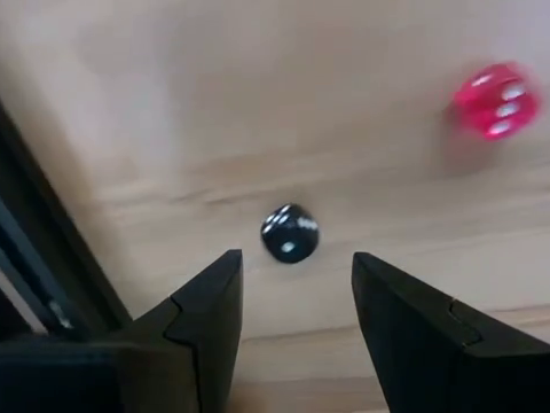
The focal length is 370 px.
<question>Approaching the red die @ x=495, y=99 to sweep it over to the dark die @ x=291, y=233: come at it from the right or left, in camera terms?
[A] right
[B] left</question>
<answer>A</answer>
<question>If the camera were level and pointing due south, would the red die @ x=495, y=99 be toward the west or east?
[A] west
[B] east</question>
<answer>A</answer>
